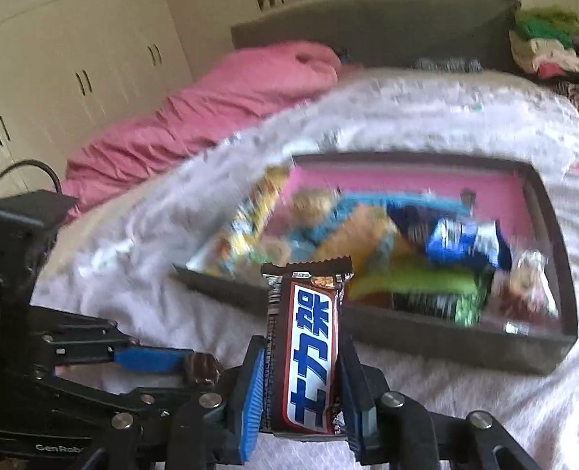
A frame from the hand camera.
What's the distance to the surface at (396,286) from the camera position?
~6.3 inches.
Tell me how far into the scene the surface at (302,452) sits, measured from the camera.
~4.9 inches.
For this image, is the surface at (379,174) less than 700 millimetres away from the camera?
Yes.
